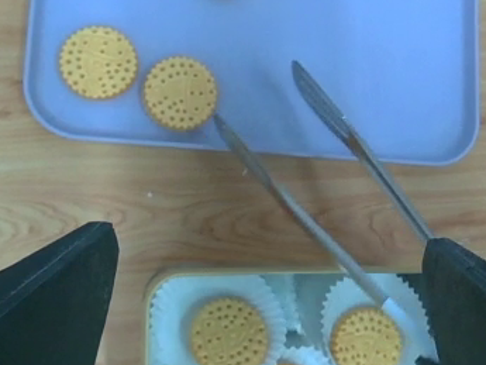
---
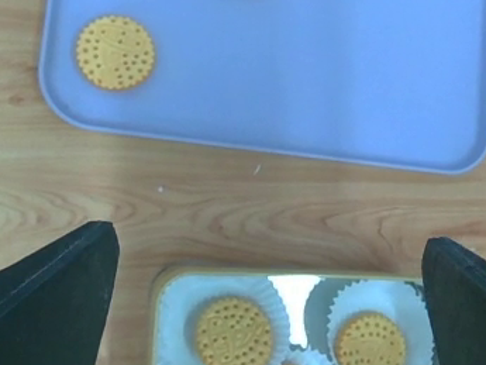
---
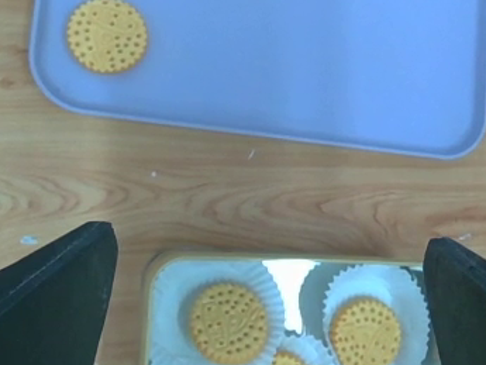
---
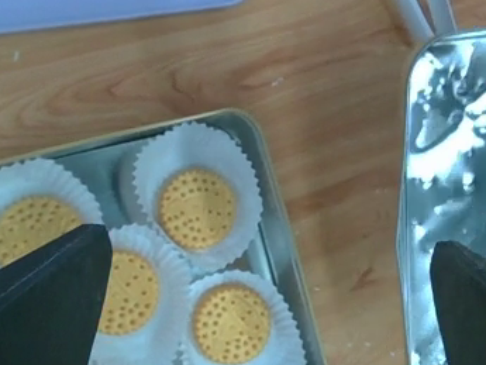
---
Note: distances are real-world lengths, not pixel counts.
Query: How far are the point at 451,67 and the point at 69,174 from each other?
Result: 21 cm
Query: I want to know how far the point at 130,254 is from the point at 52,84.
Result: 11 cm
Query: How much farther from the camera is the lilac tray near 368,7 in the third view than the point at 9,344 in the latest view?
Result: 32 cm
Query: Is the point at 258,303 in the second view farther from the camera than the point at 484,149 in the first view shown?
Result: Nope
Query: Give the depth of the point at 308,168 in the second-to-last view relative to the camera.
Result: 41 cm
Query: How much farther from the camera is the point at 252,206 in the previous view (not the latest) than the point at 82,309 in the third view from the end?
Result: 27 cm
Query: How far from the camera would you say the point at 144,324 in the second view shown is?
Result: 38 cm
